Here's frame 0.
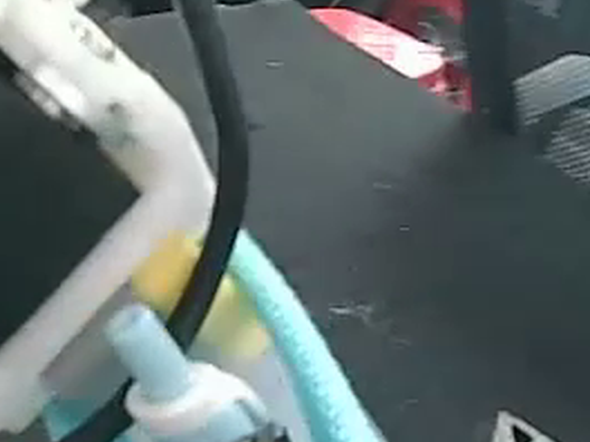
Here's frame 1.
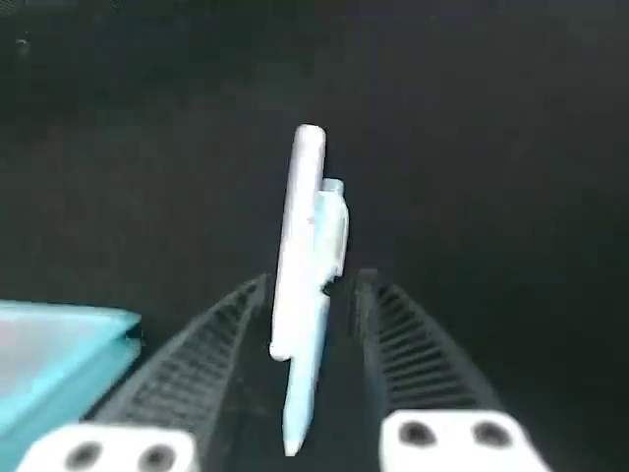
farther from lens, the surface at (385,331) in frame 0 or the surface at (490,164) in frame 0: the surface at (490,164) in frame 0
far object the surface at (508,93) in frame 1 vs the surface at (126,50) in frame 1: the surface at (126,50) in frame 1
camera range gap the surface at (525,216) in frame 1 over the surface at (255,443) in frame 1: 0.034 meters
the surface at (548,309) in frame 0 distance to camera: 0.435 meters
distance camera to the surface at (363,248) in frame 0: 0.464 meters
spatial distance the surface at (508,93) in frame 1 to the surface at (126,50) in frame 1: 0.271 meters
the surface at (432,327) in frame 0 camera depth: 0.421 meters
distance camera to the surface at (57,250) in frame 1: 0.268 meters
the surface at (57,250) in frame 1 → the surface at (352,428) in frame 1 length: 0.198 meters
